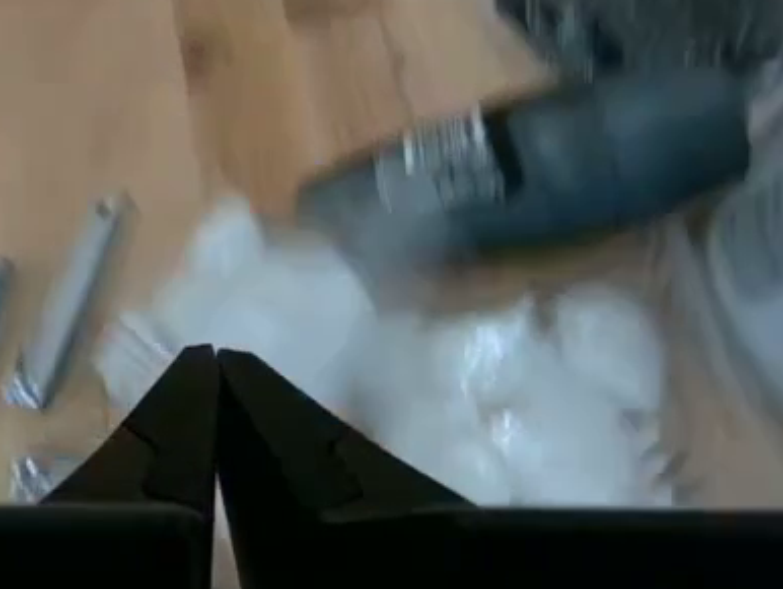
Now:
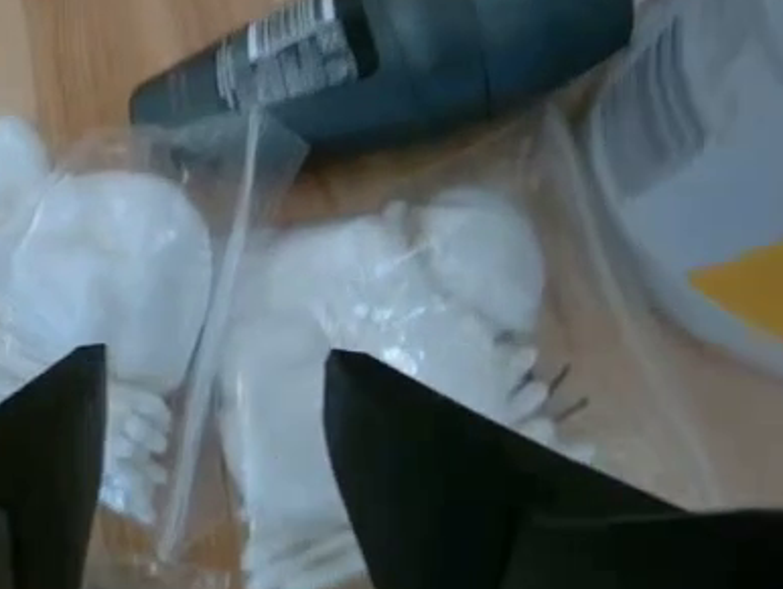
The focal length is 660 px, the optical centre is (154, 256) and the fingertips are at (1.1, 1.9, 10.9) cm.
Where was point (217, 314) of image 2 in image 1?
[382, 377]
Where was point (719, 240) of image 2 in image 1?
out of view
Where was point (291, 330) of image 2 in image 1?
[448, 401]
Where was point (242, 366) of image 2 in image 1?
[403, 428]
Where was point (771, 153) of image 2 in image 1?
out of view
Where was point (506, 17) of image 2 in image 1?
[639, 152]
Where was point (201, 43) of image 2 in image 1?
[352, 144]
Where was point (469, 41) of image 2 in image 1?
[606, 170]
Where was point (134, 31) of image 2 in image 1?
[290, 131]
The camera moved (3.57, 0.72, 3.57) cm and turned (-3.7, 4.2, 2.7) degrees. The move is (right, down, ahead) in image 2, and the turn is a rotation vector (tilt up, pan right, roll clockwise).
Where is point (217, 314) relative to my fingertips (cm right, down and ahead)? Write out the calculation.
Match in image 1: (382, 377)
Lens distortion: small
With the camera's turn undone = (382, 377) rotated by (3.7, -4.2, -2.7) degrees = (332, 322)
Parallax in x = 332 - 217 = 115 px
Pixels from centre = 332 - 154 = 178 px
Depth = (focal length * move right - pixels from centre * move ahead) / parallax = (660 * 3.57 - 178 * 3.57) / 115 = (2356.2 - 635.46) / 115 = 1720.74 / 115 = 15.0 cm
Right of the camera = (x - centre x) * depth / focal length = (217 - 154) * 15.0 / 660 = 1.4 cm
Down from the camera = (y - centre y) * depth / focal length = (314 - 256) * 15.0 / 660 = 1.3 cm
From the fingertips = (right, down, depth) - fingertips = (1.4, 1.3, 15.0) - (1.1, 1.9, 10.9) = (0.3, -0.6, 4.1) cm
Between the fingers? no
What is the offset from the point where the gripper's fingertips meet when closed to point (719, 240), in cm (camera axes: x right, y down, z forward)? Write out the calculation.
Match in image 1: out of view, so can't triangulate
Depth ≈ 12.0 cm
Right of the camera = (x - centre x) * depth / focal length = (719 - 154) * 12.0 / 660 = 10.3 cm
Down from the camera = (y - centre y) * depth / focal length = (240 - 256) * 12.0 / 660 = -0.3 cm
From the fingertips = (right, down, depth) - fingertips = (10.3, -0.3, 12.0) - (1.1, 1.9, 10.9) = (9.2, -2.2, 1.1) cm
Between the fingers? no
